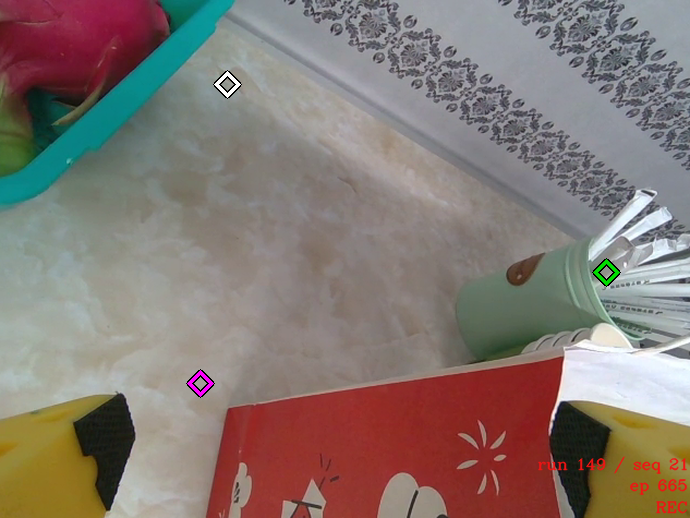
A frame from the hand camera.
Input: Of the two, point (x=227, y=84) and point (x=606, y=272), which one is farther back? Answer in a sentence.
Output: Point (x=227, y=84) sits farther back.
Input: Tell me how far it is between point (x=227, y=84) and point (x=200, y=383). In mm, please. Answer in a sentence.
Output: I'd say 288 mm.
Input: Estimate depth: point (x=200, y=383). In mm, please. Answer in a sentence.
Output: The depth is 317 mm.
